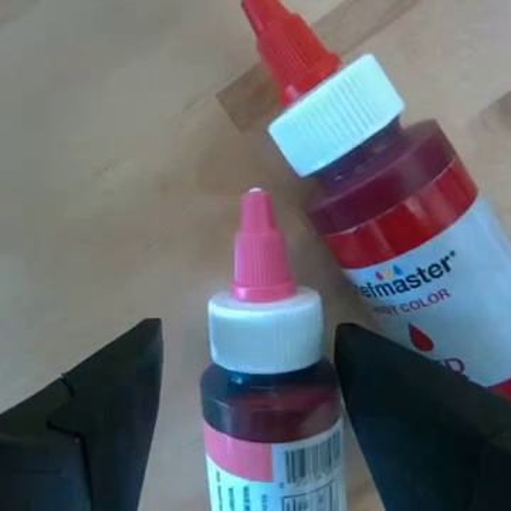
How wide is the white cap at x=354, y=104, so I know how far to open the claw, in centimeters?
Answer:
Looks like 1.4 cm.
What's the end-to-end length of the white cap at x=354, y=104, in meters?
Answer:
0.026 m.
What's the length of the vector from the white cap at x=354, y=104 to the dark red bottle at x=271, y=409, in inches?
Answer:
About 2.6 in apart.
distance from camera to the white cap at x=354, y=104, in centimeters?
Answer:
Around 9.2 cm.
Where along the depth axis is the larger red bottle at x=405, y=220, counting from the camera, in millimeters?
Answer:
Roughly 93 mm.
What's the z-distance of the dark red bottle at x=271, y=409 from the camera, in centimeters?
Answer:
9.7 cm or so.
